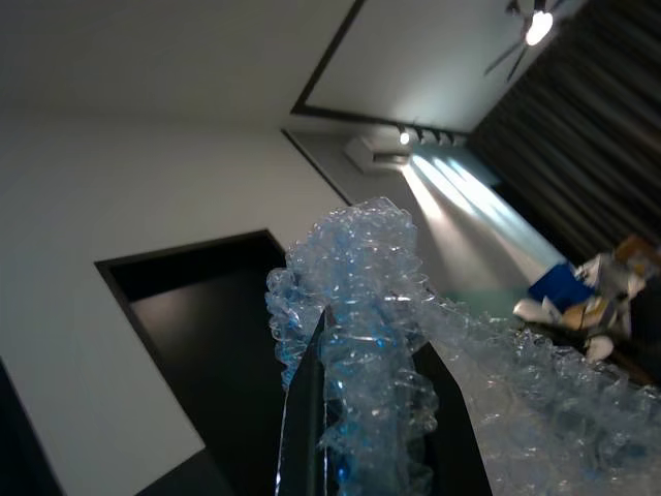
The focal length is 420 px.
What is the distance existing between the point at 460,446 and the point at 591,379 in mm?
79

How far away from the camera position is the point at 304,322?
11.3cm

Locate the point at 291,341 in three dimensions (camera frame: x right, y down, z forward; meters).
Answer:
(-0.011, 0.027, 0.115)

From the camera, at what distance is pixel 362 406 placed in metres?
0.07

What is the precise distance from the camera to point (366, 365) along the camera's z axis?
78mm

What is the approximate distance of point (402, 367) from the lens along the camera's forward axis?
8.0 cm

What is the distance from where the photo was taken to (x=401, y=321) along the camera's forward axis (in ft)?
0.30

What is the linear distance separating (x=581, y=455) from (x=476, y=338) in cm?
3.9

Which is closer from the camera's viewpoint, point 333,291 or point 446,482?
point 446,482

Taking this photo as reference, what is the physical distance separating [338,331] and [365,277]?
0.02 meters

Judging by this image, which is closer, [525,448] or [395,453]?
[395,453]

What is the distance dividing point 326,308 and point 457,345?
45 millimetres

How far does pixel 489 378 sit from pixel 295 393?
6.5 centimetres

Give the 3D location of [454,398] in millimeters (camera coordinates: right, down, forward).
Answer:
(22, 28, 76)

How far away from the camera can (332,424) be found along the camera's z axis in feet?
0.24

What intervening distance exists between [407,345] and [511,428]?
4.9cm

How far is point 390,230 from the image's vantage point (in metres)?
0.12

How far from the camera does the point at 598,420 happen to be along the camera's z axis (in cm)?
11.8

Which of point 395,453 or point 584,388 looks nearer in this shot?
point 395,453

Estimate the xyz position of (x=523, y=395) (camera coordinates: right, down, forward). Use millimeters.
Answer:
(54, 42, 117)

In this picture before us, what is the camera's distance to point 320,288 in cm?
11.1
